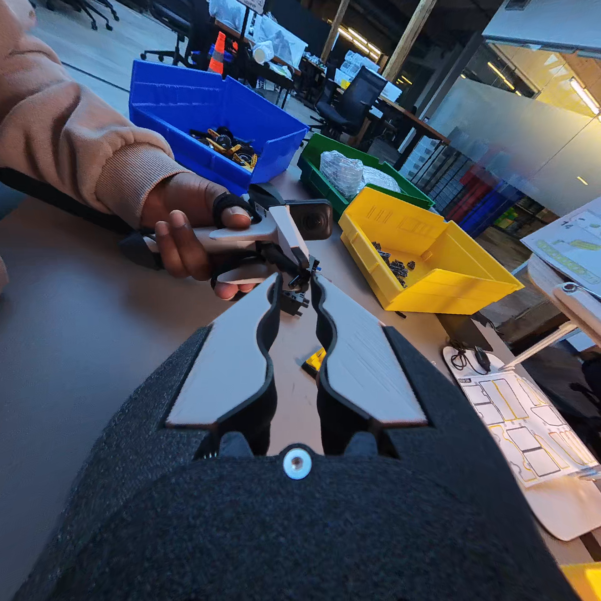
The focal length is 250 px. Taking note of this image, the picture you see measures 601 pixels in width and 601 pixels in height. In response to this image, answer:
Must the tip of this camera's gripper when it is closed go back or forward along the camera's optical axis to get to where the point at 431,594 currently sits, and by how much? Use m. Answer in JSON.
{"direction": "back", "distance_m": 0.116}

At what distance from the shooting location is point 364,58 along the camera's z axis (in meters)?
4.151

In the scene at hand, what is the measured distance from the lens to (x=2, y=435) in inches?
5.55

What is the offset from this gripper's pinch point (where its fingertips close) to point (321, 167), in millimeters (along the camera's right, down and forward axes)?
(46, -281, 409)

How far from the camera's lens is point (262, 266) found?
0.662ft

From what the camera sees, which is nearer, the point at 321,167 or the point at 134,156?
the point at 134,156

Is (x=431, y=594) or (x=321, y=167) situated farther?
(x=321, y=167)

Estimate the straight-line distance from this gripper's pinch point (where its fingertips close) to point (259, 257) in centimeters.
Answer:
7.4

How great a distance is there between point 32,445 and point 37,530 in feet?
0.139

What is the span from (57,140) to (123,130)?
0.053 m

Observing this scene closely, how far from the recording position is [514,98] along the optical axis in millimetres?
3868

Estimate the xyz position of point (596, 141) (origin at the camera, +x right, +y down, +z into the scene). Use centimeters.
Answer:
(351.5, -188.3, 299.4)

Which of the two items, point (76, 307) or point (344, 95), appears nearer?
point (76, 307)

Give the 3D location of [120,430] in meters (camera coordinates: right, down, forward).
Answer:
(-0.043, 0.031, 0.061)

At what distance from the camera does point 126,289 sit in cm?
23.2

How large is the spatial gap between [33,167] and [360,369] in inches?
12.69

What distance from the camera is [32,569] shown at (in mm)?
118

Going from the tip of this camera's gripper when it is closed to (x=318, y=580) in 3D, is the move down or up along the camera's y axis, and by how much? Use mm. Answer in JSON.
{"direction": "down", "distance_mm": 57}

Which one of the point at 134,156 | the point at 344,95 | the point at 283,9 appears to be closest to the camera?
the point at 134,156

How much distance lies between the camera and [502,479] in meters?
0.053

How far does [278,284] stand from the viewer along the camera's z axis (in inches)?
4.83

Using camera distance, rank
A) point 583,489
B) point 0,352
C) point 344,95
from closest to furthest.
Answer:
1. point 0,352
2. point 583,489
3. point 344,95

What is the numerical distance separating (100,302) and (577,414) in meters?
2.309

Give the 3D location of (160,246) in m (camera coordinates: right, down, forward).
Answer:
(-0.116, -0.045, 0.209)

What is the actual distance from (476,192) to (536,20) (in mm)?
2216

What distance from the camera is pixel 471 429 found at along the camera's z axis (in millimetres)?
62

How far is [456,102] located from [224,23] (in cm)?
477.5
